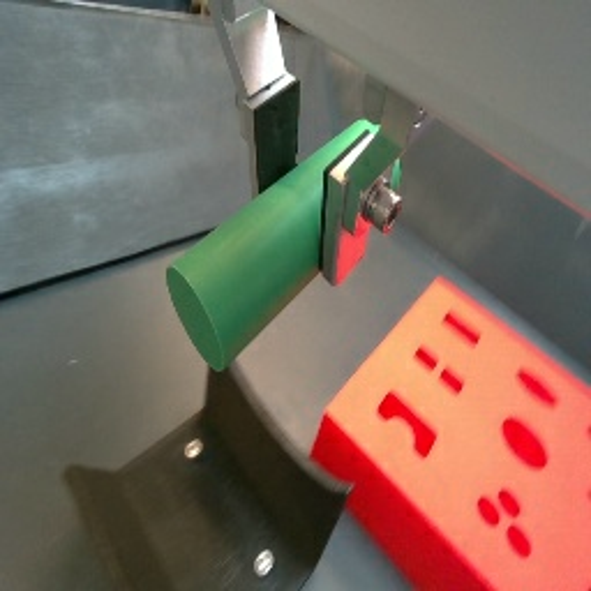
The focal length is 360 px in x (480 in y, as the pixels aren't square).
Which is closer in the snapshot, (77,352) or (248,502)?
(248,502)

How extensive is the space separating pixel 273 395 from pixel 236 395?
78 millimetres

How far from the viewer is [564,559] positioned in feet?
0.745

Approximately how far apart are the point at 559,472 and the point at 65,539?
1.135 ft

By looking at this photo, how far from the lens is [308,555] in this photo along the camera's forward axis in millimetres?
227

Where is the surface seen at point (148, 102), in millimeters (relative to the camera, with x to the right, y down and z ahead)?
(-161, -166, 412)

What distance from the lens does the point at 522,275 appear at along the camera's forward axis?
49.1 cm

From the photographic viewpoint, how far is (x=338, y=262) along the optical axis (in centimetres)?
13.0

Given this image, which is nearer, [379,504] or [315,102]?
[379,504]

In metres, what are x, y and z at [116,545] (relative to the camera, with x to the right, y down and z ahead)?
(-0.091, 0.099, 0.188)

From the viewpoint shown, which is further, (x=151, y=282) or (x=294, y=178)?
(x=151, y=282)

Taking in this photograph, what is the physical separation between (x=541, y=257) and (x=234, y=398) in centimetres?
44.7

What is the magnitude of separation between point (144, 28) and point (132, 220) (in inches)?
7.09

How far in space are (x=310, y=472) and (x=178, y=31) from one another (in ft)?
1.422

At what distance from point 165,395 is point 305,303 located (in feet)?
0.580

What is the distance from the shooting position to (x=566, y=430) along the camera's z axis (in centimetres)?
30.5

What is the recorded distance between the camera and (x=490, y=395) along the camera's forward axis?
0.308 m

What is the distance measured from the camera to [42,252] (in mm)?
325

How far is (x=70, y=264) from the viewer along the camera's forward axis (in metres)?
0.338

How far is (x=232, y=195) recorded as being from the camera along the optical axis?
46.9 cm

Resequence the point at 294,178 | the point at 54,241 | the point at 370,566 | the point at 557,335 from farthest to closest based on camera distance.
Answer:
the point at 557,335 → the point at 54,241 → the point at 370,566 → the point at 294,178

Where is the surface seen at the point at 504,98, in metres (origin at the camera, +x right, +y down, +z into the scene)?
(0.032, -0.022, 0.053)

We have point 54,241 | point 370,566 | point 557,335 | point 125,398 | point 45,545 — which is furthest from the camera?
point 557,335
